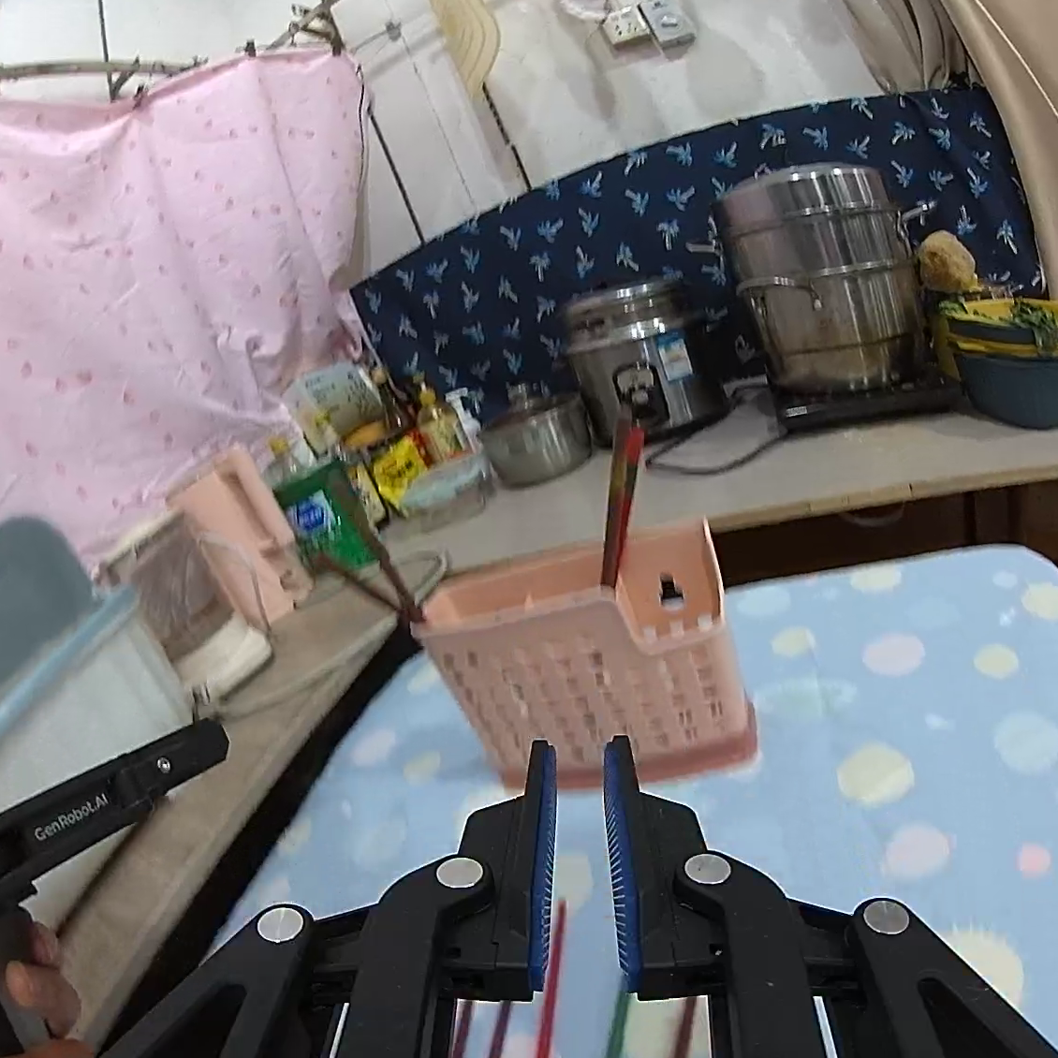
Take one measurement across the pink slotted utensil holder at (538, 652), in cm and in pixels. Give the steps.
Physical span ≈ 13.1 cm
Opposite edges: (555, 552), (602, 753)
Apparent span = √((602 - 555)² + (753 - 552)²) = 206 px
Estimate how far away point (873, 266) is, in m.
0.571
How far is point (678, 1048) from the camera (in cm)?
21.3
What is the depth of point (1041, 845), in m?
0.210
